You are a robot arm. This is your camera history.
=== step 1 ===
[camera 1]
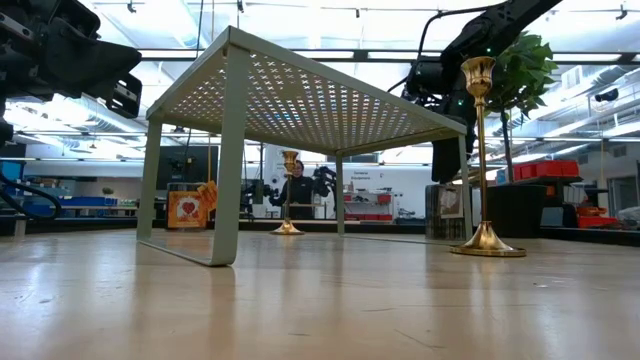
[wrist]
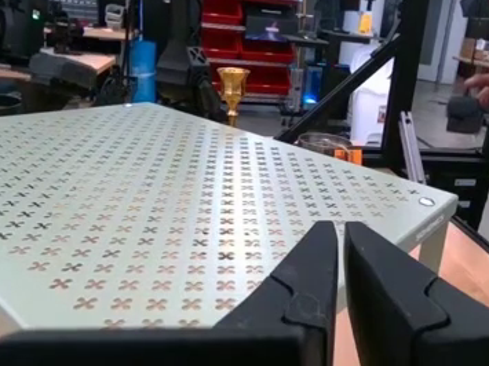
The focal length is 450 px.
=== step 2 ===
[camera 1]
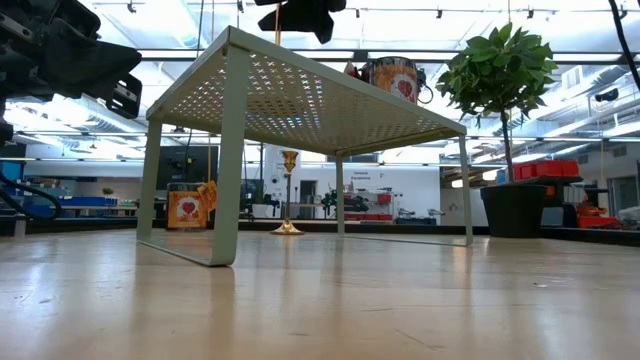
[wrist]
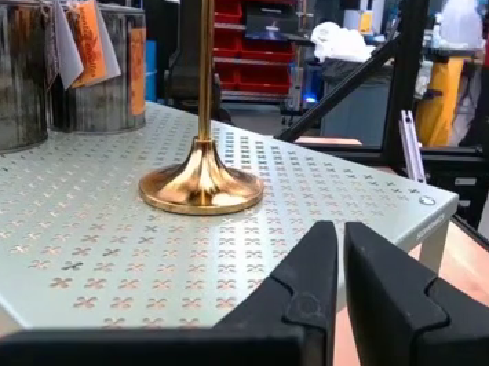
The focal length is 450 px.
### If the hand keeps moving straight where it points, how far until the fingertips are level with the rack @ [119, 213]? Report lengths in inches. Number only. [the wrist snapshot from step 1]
3.7

